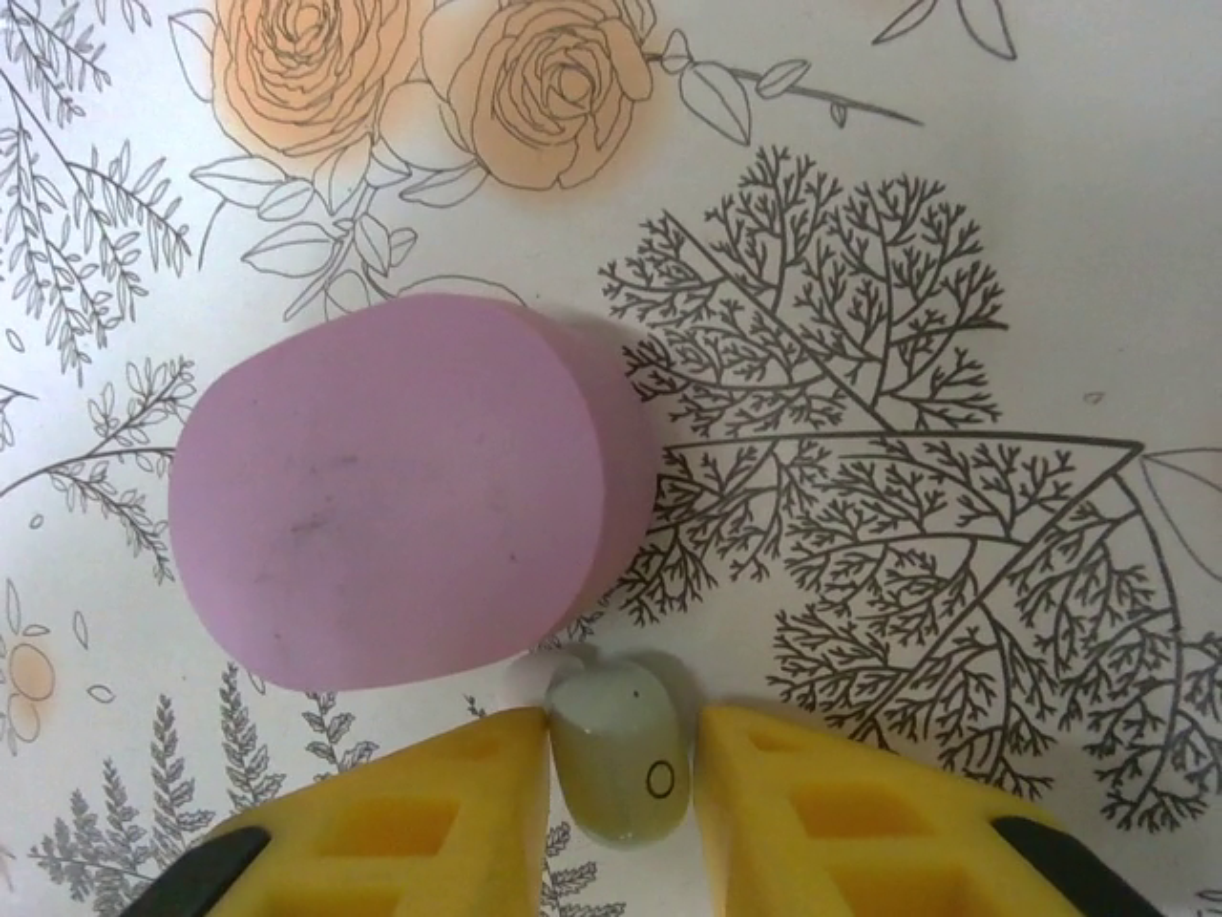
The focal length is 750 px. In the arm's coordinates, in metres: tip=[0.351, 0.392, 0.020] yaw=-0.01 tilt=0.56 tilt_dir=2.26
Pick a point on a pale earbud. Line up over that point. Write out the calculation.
Pale earbud: at (615, 742)
Where the gripper would land: (626, 742)
Gap right in the image: about 0.000 m
Gap up in the image: about 0.001 m
Image right, in the arm's axes = (cos(yaw), sin(yaw)) = (cos(-0.01), sin(-0.01)) = (1.000, -0.010)
Image up, in the arm's axes = (-sin(yaw), cos(yaw)) = (0.010, 1.000)
Move = gap right * image right + gap up * image up = 0.000 * (1.000, -0.010) + 0.001 * (0.010, 1.000) = (0.000, 0.001) m
Target = tip + move = (0.351, 0.392) + (0.000, 0.001) = (0.351, 0.393) m
Length of the move = sqrt(0.000^2 + 0.001^2) = 0.001 m
Lined up already (within 0.02 m)? 0.001 < 0.02, so yes
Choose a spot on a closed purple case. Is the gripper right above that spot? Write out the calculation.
Closed purple case: at (411, 488)
Where the gripper would land: (626, 742)
Gap right in the image: about -0.014 m
Gap up in the image: about 0.033 m
Image right, in the arm's axes = (cos(yaw), sin(yaw)) = (cos(-0.01), sin(-0.01)) = (1.000, -0.010)
Image up, in the arm's axes = (-sin(yaw), cos(yaw)) = (0.010, 1.000)
Move = gap right * image right + gap up * image up = -0.014 * (1.000, -0.010) + 0.033 * (0.010, 1.000) = (-0.014, 0.033) m
Target = tip + move = (0.351, 0.392) + (-0.014, 0.033) = (0.337, 0.425) m
Length of the move = sqrt((-0.014)^2 + 0.033^2) = 0.036 m
Lined up (within 0.02 m)? 0.036 >= 0.02, so no
